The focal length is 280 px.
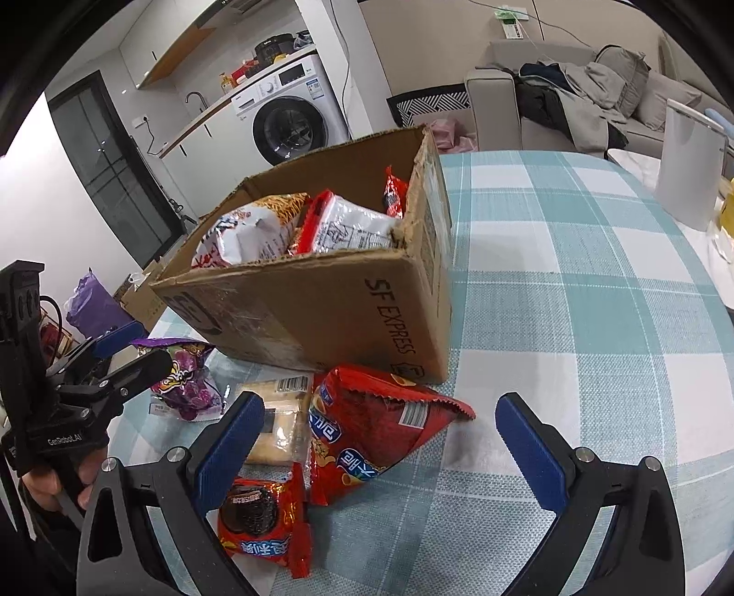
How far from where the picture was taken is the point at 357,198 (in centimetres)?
23.8

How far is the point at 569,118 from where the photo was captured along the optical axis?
26.10 inches

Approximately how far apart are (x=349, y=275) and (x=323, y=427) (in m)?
0.075

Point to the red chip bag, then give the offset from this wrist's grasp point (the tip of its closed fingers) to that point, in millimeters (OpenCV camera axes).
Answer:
(372, 436), offset (-4, 14, -17)

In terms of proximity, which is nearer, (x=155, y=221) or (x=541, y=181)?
(x=541, y=181)

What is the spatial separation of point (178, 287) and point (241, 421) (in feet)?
0.362

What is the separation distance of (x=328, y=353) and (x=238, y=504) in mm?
104

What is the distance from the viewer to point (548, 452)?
0.214ft

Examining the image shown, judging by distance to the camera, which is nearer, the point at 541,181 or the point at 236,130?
the point at 541,181

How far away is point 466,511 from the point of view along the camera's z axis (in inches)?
4.40

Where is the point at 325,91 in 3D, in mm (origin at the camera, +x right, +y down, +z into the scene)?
(-278, -1135, 1058)

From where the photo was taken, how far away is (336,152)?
0.669 ft

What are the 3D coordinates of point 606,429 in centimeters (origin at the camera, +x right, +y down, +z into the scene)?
(12.6, 6.2, 11.0)

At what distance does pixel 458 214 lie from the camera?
0.882 feet

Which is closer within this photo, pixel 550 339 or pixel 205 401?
pixel 550 339

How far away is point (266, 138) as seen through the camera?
4.270 feet

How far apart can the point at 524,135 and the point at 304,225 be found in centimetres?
113.4

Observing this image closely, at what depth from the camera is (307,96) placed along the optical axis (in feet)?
3.537
